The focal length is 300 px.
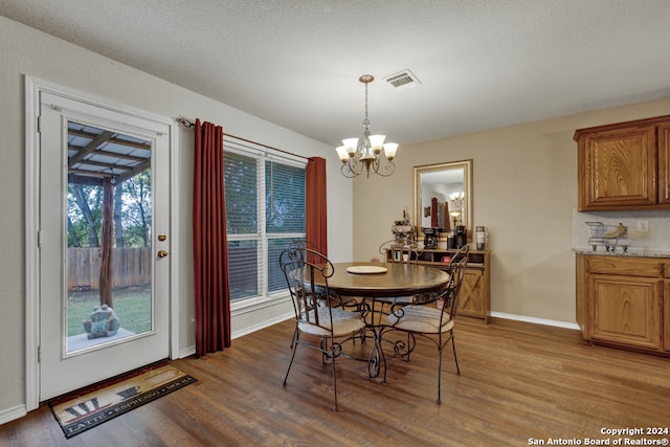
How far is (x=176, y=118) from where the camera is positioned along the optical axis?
2734 mm

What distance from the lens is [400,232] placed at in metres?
4.34

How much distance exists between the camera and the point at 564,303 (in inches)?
138

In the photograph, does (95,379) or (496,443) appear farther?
(95,379)

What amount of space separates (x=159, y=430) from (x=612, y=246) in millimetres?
4319

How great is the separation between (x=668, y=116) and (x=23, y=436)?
5345 mm

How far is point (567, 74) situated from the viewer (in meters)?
2.56

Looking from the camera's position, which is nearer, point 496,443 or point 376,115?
point 496,443

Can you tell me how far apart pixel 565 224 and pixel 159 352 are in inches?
172

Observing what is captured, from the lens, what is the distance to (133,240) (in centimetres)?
247

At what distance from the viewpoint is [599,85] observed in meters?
2.76

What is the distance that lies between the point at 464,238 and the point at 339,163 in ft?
7.20

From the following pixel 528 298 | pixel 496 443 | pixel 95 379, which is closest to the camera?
pixel 496 443

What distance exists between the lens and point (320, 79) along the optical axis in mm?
2625

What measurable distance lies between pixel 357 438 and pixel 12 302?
2228 millimetres

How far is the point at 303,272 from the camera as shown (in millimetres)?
2037

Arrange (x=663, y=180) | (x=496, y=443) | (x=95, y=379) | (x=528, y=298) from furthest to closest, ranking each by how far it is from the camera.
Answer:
(x=528, y=298)
(x=663, y=180)
(x=95, y=379)
(x=496, y=443)

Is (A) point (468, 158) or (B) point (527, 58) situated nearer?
(B) point (527, 58)

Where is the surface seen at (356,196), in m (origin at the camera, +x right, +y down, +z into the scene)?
(0.36, -0.46, 5.14)

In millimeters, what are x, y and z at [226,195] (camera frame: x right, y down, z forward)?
(-1141, -298, 3211)

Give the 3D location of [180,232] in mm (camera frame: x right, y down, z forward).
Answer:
(-1401, 86, 2768)

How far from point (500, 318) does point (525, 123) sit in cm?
243

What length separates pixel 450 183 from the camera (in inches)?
168
